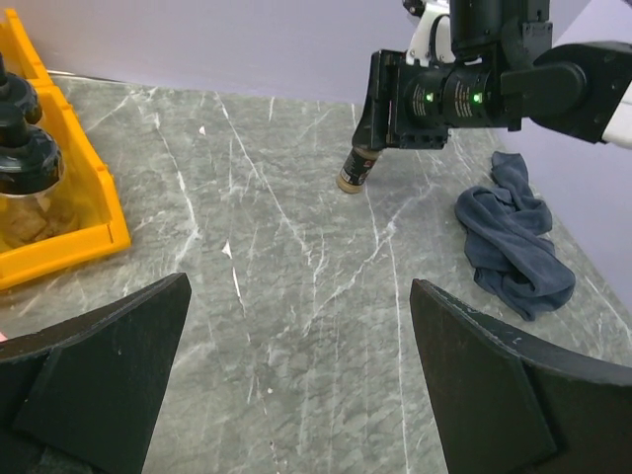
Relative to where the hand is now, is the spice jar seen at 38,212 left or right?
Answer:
left
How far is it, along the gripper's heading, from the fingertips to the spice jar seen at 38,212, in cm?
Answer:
approximately 16.6 centimetres
